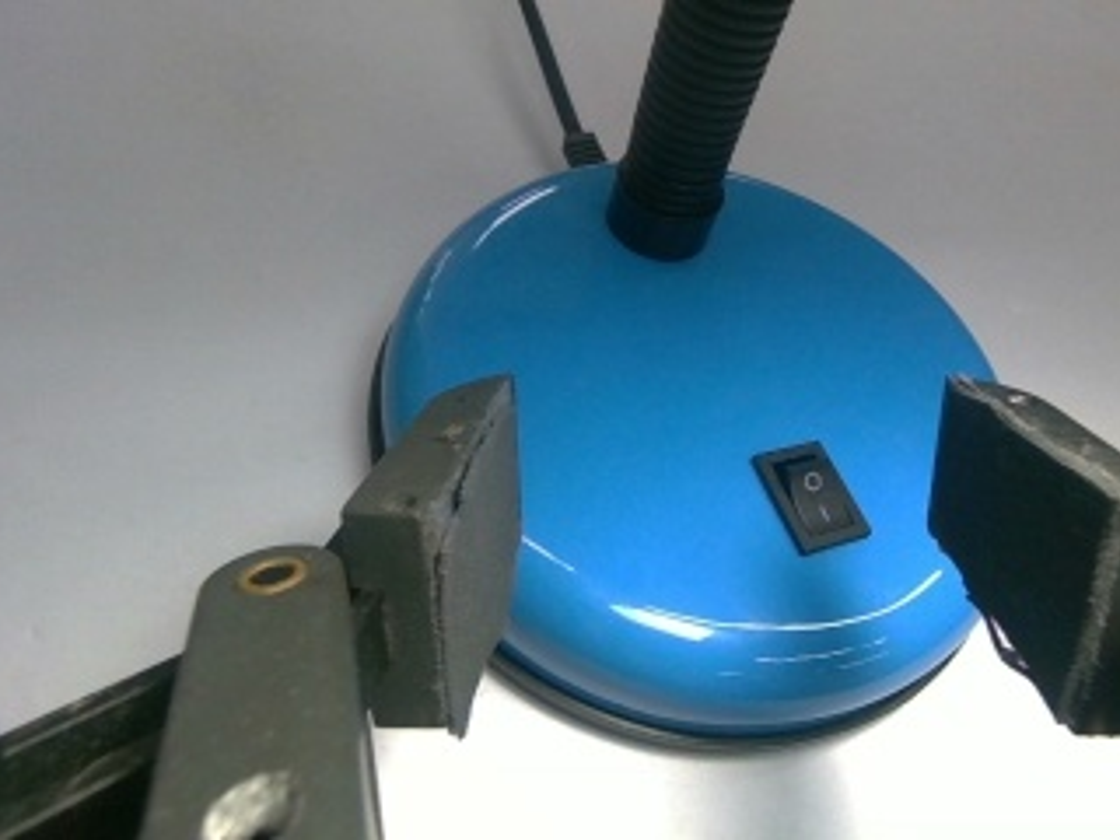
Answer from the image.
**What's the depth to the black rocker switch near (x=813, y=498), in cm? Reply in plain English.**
The camera is separated from the black rocker switch near (x=813, y=498) by 14.1 centimeters.

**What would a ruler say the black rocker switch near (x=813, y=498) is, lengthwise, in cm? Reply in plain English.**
The longest visible dimension of the black rocker switch near (x=813, y=498) is 2.0 centimeters.

